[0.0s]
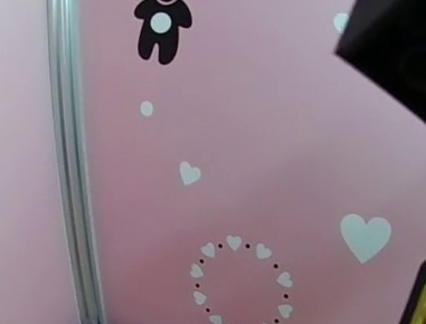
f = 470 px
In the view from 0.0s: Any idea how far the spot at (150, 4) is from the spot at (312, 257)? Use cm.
43.3
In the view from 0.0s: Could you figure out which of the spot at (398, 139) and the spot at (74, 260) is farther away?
spot at (74, 260)
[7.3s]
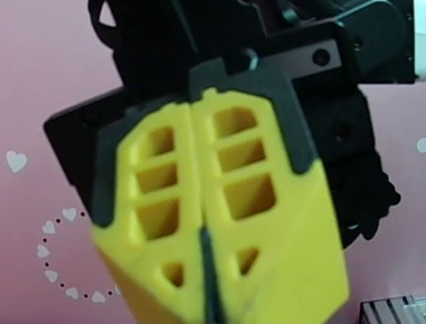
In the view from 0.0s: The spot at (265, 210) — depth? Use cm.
64.8
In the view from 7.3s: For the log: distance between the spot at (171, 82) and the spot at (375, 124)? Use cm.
57.1
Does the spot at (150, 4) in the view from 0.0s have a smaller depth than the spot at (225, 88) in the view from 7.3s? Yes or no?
No
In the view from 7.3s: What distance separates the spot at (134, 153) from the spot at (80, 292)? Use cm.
69.4
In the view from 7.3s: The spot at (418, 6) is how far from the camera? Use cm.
22.9
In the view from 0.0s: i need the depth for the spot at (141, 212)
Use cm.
74.1
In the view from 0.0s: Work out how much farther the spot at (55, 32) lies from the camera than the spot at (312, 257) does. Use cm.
9.8
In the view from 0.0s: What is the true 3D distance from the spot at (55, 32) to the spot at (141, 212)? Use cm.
33.3
